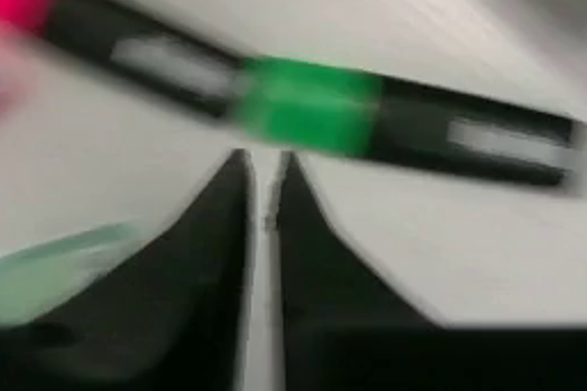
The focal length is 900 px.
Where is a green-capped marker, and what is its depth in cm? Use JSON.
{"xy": [416, 122], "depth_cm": 27.4}
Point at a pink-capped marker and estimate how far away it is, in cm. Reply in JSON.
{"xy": [85, 17], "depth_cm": 27.8}
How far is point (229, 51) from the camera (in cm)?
28.5
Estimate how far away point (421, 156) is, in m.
0.28
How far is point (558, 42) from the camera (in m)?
0.29
